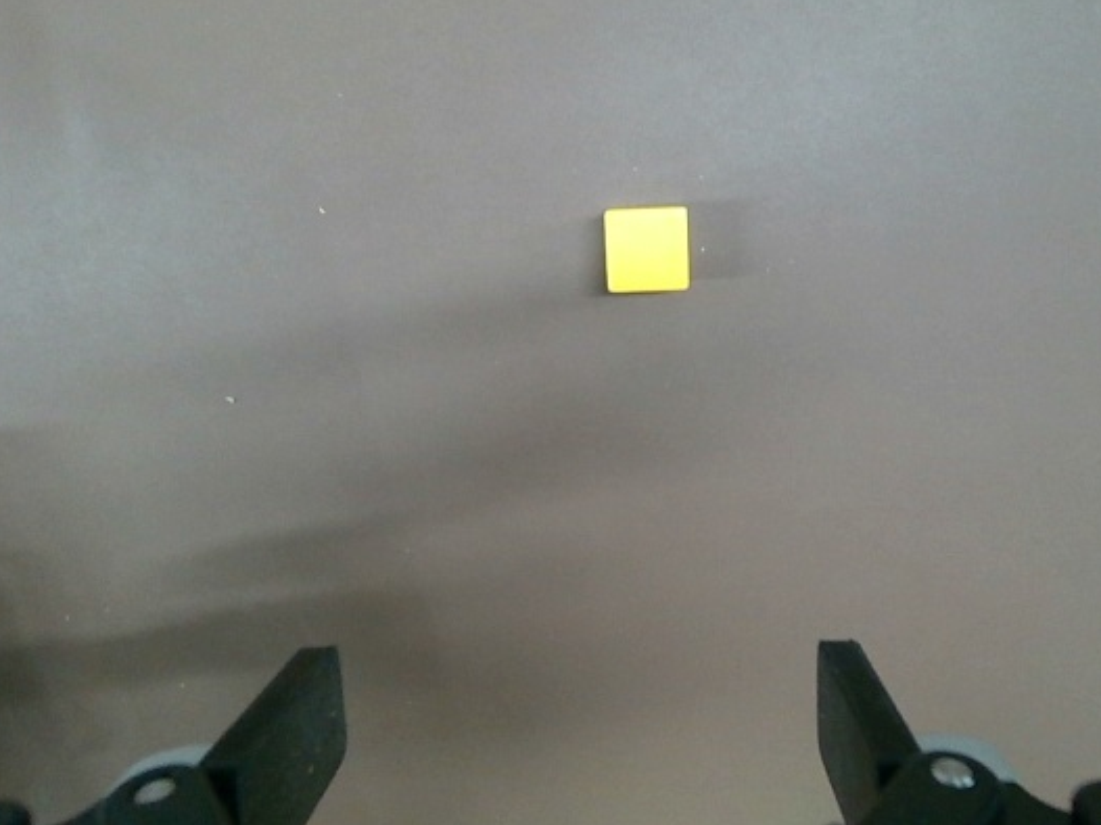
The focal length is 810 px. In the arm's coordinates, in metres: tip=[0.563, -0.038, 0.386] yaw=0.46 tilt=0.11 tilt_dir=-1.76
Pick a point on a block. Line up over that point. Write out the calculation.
Block: pixel (644, 234)
Spot straight below the gripper: (651, 332)
Gap right in the picture ≈ -0.002 m
Gap up in the picture ≈ 0.068 m
Picture right, in the arm's axes = (cos(yaw), sin(yaw)) = (cos(0.46), sin(0.46)) = (0.896, 0.444)
Picture up, in the arm's axes = (-sin(yaw), cos(yaw)) = (-0.444, 0.896)
Move = gap right * picture right + gap up * picture up = -0.002 * (0.896, 0.444) + 0.068 * (-0.444, 0.896) = (-0.032, 0.060) m
New position = tip + move = (0.563, -0.038) + (-0.032, 0.060) = (0.531, 0.022) m
Distance to move = sqrt((-0.032)^2 + 0.060^2) = 0.068 m
Lined up before moving (within 0.02 m)? 0.068 >= 0.02, so no
